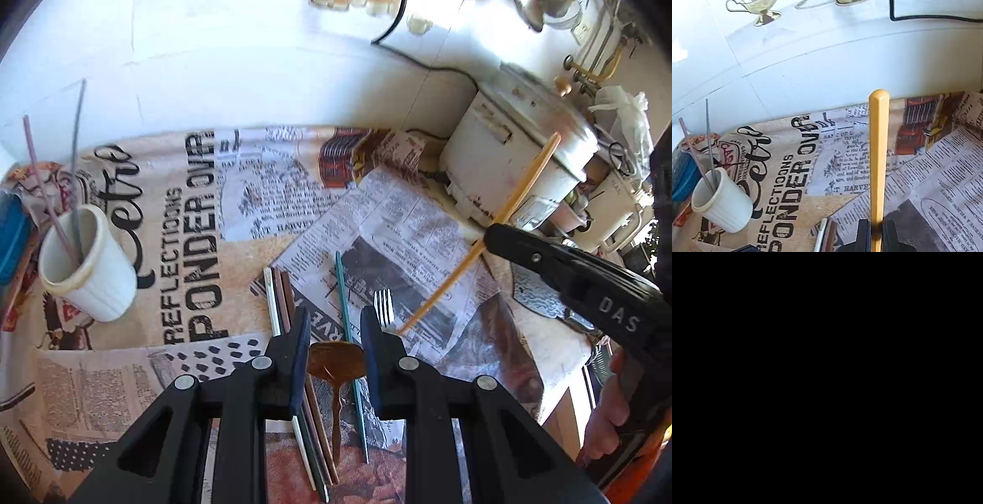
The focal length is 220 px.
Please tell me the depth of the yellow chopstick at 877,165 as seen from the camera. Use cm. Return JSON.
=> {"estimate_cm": 8.7}
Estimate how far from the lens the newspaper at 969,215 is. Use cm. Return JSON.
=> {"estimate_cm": 23.1}
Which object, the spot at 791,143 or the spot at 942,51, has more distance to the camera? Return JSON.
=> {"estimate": "spot at 791,143"}
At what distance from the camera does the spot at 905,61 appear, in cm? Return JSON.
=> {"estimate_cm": 35.3}
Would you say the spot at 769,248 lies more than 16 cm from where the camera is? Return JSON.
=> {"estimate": true}
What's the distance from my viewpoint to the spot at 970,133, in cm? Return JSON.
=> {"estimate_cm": 33.3}
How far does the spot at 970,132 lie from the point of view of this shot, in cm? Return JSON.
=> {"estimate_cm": 33.6}
